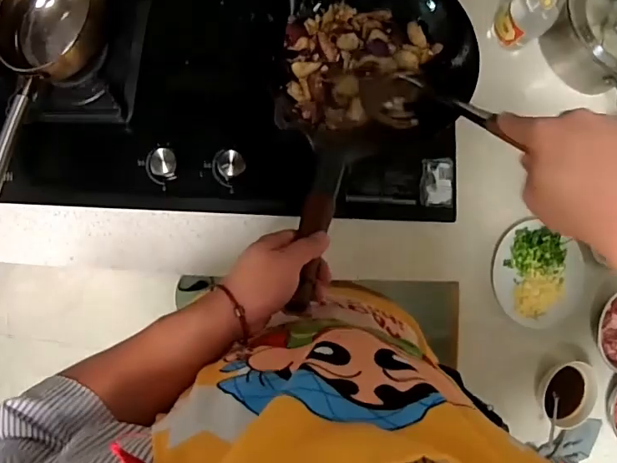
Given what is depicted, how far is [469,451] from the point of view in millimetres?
255

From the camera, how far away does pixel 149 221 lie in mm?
735

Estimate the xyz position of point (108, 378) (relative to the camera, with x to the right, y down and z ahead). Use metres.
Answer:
(-0.176, 0.128, 0.415)

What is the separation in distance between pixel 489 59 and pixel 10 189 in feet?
2.820

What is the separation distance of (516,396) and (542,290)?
18.1 centimetres

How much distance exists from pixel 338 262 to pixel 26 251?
49.8cm

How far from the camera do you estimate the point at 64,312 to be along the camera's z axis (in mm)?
1481

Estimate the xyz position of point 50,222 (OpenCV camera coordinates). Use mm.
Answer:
(-405, -11, 737)

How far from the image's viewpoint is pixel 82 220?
2.405 ft

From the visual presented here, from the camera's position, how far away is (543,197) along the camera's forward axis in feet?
1.096

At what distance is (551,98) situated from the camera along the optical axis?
870 mm

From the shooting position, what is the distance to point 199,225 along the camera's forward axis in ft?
2.404

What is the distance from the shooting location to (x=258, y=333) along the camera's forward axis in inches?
19.33

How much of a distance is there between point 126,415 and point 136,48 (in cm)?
55.8

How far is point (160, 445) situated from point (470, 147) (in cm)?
67.3

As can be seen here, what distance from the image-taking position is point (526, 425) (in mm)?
768

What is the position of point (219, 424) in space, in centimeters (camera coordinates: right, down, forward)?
(-5.6, 11.8, 29.9)
